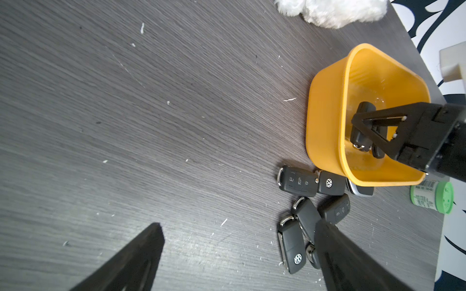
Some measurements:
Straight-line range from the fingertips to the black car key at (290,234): 6.0 inches.
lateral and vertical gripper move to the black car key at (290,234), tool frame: 2.8 inches right; 4.4 inches down.
